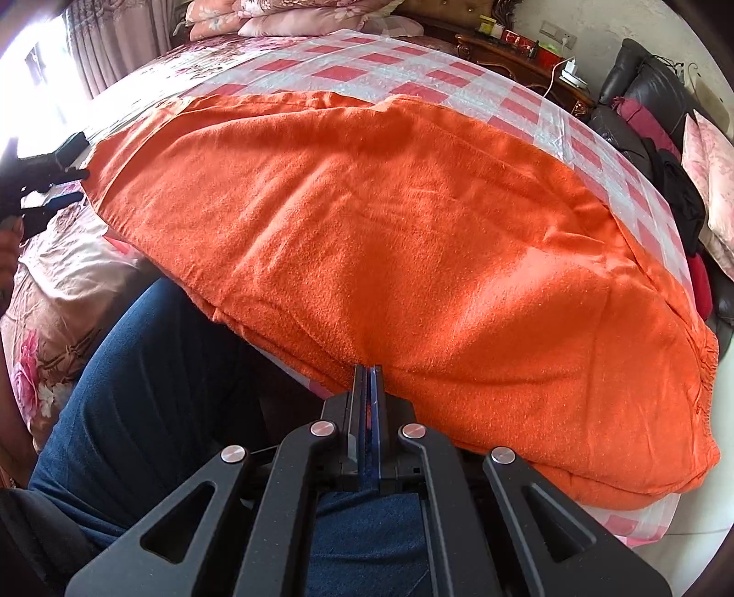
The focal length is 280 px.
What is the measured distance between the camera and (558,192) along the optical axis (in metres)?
0.180

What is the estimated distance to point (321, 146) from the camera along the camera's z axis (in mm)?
176

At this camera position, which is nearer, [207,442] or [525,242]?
[525,242]

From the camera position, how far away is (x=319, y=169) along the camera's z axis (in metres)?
0.166

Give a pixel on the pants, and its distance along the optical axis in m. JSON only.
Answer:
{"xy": [367, 239], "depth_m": 0.145}

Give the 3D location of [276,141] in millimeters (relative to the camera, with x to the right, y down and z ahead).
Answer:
(-69, -123, 177)

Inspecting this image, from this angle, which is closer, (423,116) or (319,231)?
(319,231)

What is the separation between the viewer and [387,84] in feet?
0.850

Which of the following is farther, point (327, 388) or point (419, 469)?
point (327, 388)

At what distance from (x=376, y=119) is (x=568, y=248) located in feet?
0.533

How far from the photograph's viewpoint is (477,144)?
18.4 centimetres

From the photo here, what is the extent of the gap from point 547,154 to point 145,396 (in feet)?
1.349

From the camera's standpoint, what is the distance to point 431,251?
145 millimetres

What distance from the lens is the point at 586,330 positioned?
126 mm

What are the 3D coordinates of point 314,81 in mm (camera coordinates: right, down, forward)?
(-65, -269, 256)

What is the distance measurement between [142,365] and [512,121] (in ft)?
1.558

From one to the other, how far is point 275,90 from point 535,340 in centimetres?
34.9

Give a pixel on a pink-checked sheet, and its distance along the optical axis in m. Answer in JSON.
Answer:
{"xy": [339, 74], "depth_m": 0.269}

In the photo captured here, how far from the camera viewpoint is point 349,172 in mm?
166
